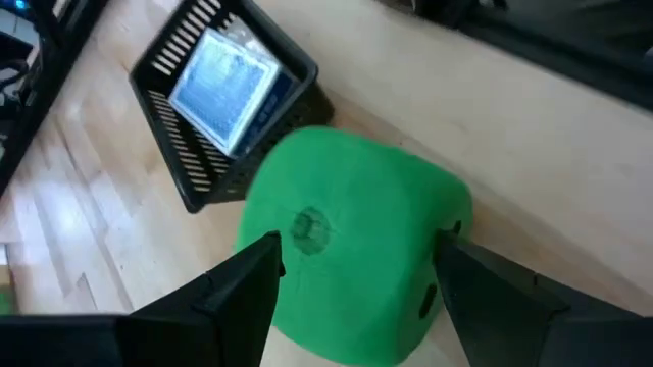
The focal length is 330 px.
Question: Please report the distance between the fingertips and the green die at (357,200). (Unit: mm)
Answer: 15

